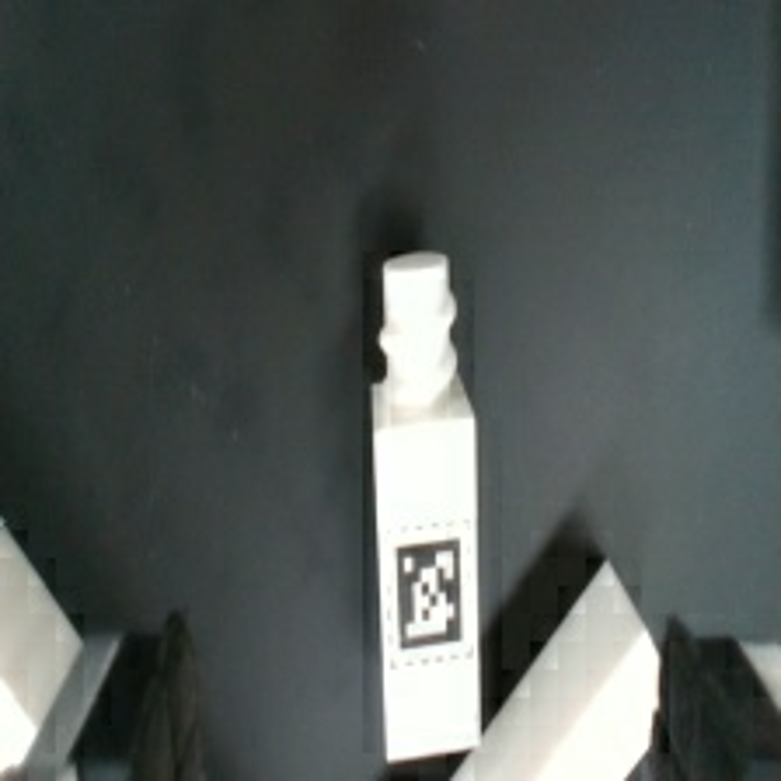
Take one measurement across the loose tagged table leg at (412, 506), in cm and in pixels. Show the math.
Actual size ≈ 3.0 cm
Edges: (374, 508), (475, 505)
Size in pixels = √((475 - 374)² + (508 - 505)²) = 101 px
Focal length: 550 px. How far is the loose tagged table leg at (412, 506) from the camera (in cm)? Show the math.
Distance = focal length × actual size / size in pixels = 550 × 3.0 / 101 = 16.3 cm
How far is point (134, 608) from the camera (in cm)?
19.7
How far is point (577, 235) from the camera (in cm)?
18.7
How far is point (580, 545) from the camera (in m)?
0.20
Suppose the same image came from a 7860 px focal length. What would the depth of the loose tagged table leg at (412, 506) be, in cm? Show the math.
Distance = focal length × actual size / size in pixels = 7860 × 3.0 / 101 = 233.5 cm
